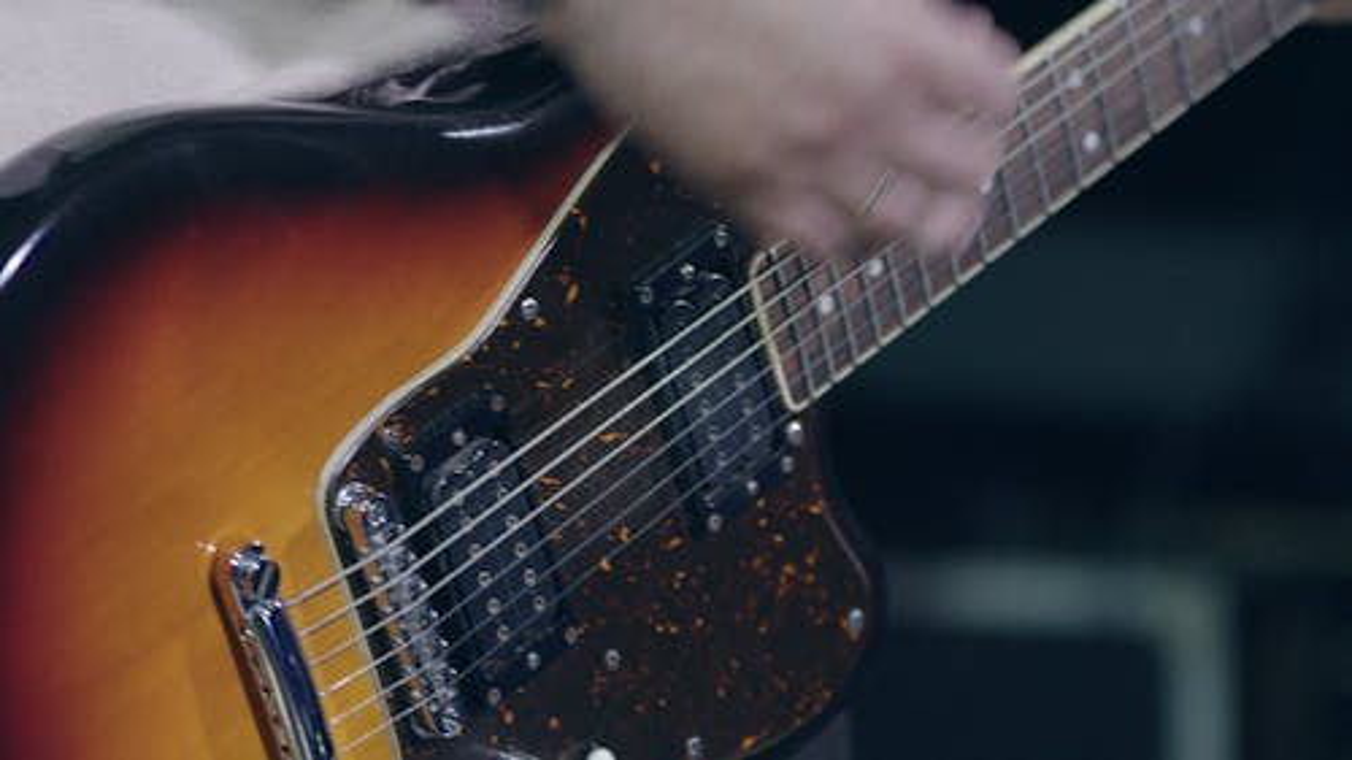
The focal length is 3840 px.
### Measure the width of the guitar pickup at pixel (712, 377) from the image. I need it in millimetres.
41 mm.

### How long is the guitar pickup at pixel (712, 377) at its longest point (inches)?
3.8 in.

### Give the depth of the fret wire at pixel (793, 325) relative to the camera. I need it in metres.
1.372 m.

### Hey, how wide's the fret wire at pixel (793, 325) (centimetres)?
0.3 cm.

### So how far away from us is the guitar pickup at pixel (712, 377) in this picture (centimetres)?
134.5 cm.

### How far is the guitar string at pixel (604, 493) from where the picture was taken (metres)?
1.306 m.

